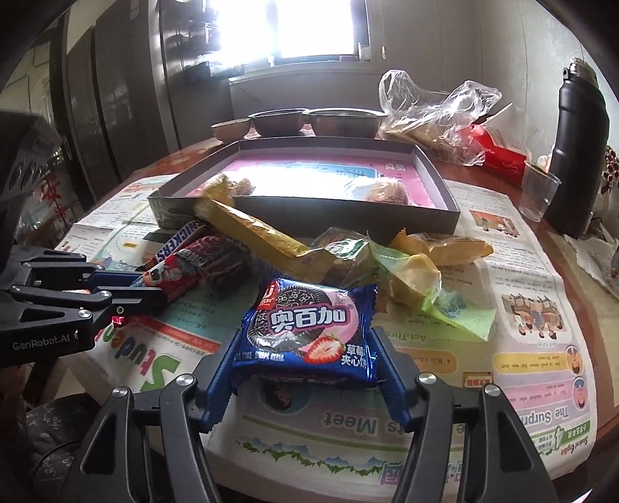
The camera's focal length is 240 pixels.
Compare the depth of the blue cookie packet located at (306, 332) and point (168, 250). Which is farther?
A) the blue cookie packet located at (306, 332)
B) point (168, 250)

B

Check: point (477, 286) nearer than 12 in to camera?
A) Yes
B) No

A

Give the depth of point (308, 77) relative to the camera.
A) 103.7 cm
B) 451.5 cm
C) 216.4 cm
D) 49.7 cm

A

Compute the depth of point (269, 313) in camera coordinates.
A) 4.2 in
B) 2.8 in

A

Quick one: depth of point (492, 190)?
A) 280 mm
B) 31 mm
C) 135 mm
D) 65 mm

A

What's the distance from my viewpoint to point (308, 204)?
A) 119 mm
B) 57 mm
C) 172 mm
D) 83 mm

C

